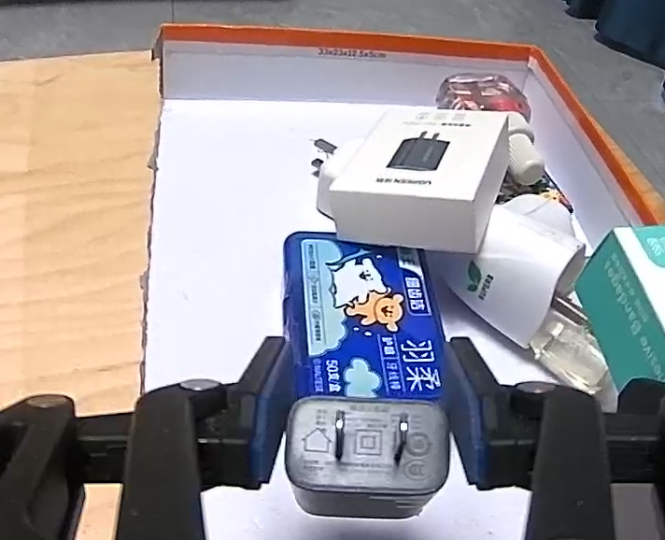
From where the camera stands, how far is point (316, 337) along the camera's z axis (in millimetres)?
247

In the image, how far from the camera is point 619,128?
118.5cm

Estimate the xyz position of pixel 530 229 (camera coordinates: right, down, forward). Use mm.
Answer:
(81, -16, 278)

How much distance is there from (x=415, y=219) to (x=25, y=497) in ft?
0.672

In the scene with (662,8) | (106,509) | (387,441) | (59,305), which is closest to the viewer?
(387,441)

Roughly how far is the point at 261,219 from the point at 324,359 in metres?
0.112

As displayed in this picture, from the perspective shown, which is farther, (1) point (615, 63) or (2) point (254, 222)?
(1) point (615, 63)

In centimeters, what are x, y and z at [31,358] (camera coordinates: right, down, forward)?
(-12.1, 3.8, 26.2)

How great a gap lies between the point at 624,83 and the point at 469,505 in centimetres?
129.4

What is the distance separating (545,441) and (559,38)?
4.932 feet

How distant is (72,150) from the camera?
1.158ft

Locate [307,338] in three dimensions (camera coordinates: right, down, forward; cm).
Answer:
(-0.9, 2.4, 24.6)

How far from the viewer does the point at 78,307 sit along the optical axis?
0.284 m

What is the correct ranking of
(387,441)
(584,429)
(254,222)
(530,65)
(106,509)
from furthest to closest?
(530,65), (254,222), (106,509), (387,441), (584,429)

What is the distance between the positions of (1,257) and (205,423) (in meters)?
0.229

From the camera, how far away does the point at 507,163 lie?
29.9cm

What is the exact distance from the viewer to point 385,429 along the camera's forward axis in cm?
12.7

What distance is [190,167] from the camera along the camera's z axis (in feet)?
1.160

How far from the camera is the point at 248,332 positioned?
28.5 centimetres

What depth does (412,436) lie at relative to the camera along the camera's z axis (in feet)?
0.415

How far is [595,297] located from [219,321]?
0.509ft

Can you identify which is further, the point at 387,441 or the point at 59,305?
the point at 59,305

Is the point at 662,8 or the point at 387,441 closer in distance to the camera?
the point at 387,441
